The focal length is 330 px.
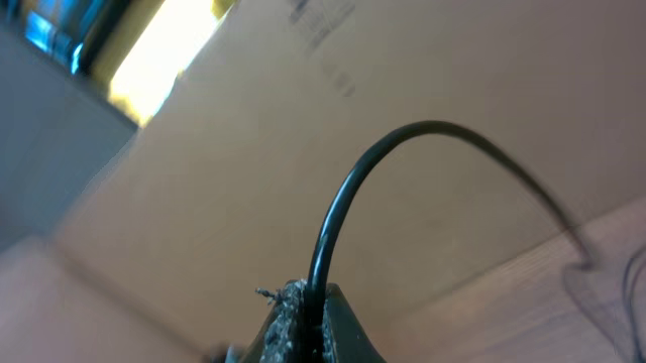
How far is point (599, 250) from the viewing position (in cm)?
59.3

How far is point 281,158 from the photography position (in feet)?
2.15

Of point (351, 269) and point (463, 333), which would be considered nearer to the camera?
point (463, 333)

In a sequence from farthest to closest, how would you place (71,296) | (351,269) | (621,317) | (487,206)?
1. (71,296)
2. (351,269)
3. (487,206)
4. (621,317)

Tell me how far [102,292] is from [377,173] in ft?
2.85

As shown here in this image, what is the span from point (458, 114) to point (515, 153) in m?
0.14

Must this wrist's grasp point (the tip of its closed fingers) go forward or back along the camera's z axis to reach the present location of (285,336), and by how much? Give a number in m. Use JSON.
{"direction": "back", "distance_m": 0.032}

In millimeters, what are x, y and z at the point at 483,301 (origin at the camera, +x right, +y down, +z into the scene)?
(352, 264, 700)

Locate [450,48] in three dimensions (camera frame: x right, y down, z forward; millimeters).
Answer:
(211, -212, 527)

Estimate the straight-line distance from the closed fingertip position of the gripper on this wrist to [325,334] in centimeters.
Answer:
2.6

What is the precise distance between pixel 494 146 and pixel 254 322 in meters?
0.76

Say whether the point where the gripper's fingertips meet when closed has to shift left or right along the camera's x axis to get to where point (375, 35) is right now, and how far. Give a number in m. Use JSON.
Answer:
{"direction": "right", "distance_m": 0.090}

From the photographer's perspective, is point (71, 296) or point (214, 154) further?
point (71, 296)

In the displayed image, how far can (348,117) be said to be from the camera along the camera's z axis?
599mm

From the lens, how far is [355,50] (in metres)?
0.54

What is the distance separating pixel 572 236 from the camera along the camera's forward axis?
64.6 cm

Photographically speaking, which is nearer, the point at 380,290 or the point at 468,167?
the point at 468,167

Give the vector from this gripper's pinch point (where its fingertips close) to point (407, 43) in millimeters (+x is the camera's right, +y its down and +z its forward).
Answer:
(141, -255, 434)

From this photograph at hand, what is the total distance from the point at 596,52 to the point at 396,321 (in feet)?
2.32

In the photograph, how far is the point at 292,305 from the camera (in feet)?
0.25

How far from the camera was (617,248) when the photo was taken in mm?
575

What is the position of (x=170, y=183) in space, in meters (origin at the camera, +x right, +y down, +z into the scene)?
(-0.327, 0.007, 0.711)

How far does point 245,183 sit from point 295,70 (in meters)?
0.26

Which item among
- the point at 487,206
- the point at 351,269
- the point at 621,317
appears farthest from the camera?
the point at 351,269

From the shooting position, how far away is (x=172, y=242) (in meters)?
0.80

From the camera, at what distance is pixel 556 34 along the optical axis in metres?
0.50

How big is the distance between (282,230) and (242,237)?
10.0 centimetres
